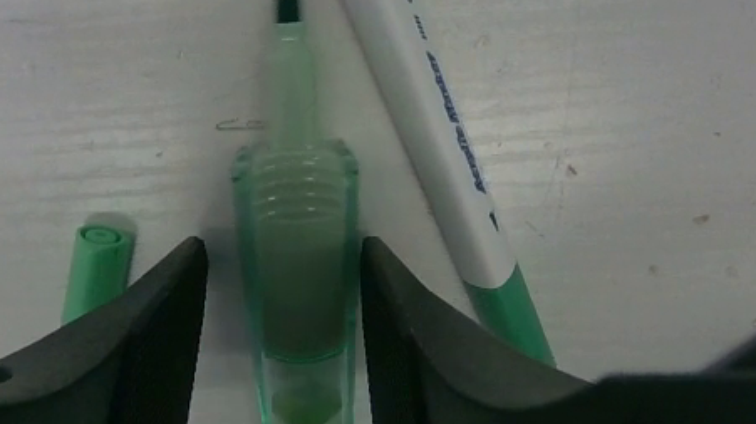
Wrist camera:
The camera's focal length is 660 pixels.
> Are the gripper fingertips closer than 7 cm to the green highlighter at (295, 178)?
Yes
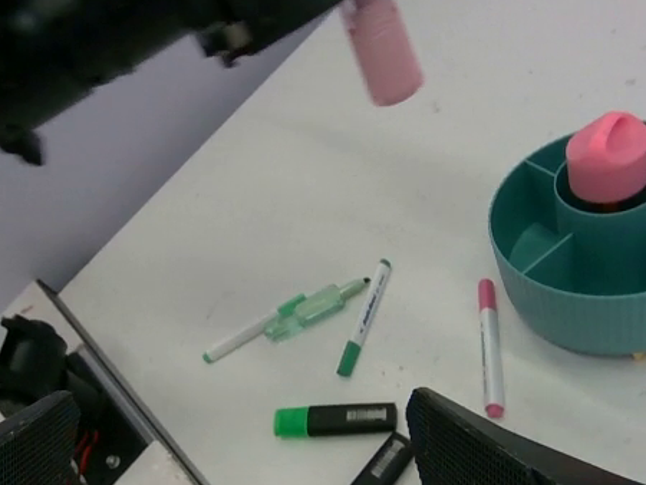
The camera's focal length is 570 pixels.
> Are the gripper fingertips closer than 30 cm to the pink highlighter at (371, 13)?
Yes
